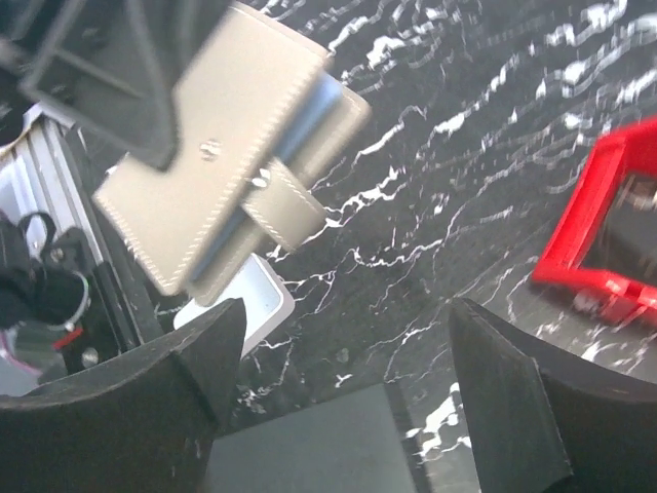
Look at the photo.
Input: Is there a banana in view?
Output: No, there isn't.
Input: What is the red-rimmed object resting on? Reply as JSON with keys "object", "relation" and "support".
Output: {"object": "red-rimmed object", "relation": "on", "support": "black marbled surface"}
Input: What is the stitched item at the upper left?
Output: A beige wallet or card holder
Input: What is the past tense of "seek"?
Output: Sought
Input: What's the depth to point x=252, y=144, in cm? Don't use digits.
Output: fifteen centimetres
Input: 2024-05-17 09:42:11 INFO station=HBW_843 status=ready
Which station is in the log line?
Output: The station is HBW_843.
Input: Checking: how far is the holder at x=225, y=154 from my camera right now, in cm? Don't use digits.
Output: sixteen centimetres
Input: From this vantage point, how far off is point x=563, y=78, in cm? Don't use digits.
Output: thirty-seven centimetres
